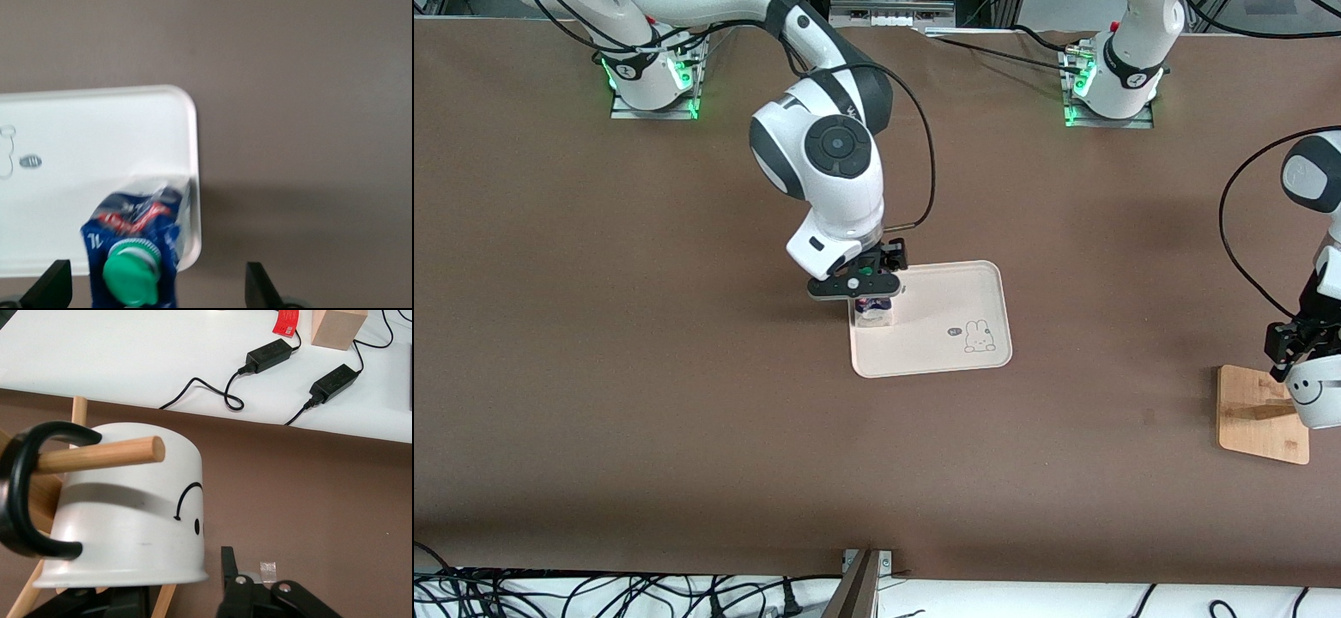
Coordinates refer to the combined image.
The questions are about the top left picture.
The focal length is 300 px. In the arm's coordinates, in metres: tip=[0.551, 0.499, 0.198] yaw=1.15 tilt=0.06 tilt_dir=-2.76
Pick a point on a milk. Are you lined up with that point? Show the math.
Milk: at (135, 270)
Spot straight below the gripper: (163, 263)
Error right in the picture ≈ -0.014 m
Error up in the picture ≈ 0.000 m
Picture right, in the arm's axes = (cos(yaw), sin(yaw)) = (cos(1.15), sin(1.15)) = (0.408, 0.913)
Picture up, in the arm's axes = (-sin(yaw), cos(yaw)) = (-0.913, 0.408)
Move = error right * picture right + error up * picture up = -0.014 * (0.408, 0.913) + 0.000 * (-0.913, 0.408) = (-0.006, -0.013) m
Goal = tip + move = (0.551, 0.499) + (-0.006, -0.013) = (0.545, 0.486) m
Distance to move = sqrt((-0.006)^2 + (-0.013)^2) = 0.014 m
Lined up (within 0.02 m)? 0.014 < 0.02, so yes
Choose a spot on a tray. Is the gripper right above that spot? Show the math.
Tray: at (65, 175)
Spot straight below the gripper: (163, 263)
Error right in the picture ≈ -0.137 m
Error up in the picture ≈ 0.030 m
Picture right, in the arm's axes = (cos(yaw), sin(yaw)) = (cos(1.15), sin(1.15)) = (0.408, 0.913)
Picture up, in the arm's axes = (-sin(yaw), cos(yaw)) = (-0.913, 0.408)
Move = error right * picture right + error up * picture up = -0.137 * (0.408, 0.913) + 0.030 * (-0.913, 0.408) = (-0.083, -0.113) m
Goal = tip + move = (0.551, 0.499) + (-0.083, -0.113) = (0.468, 0.386) m
Distance to move = sqrt((-0.083)^2 + (-0.113)^2) = 0.140 m
Lined up (within 0.02 m)? 0.140 >= 0.02, so no
